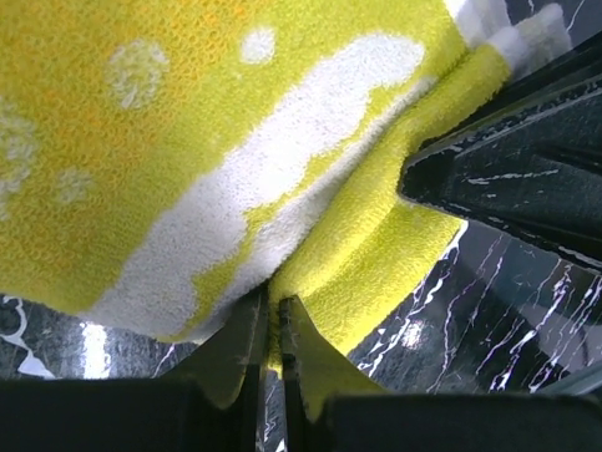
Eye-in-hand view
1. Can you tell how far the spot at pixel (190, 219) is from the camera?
0.111 m
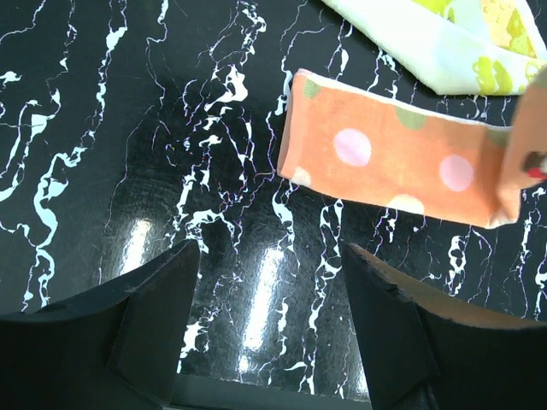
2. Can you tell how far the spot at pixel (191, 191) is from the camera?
0.329 m
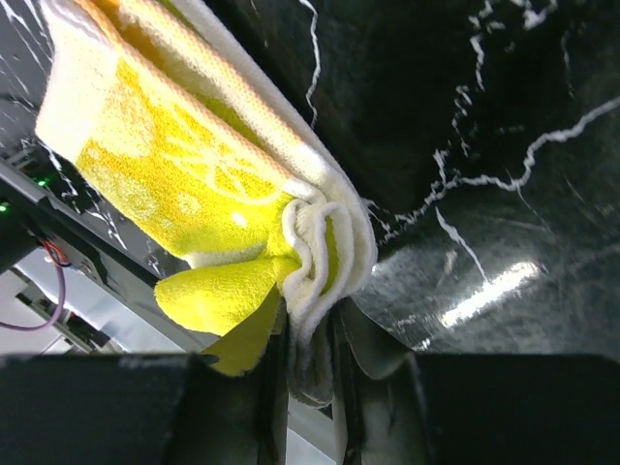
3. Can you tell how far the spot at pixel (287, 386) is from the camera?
0.118 m
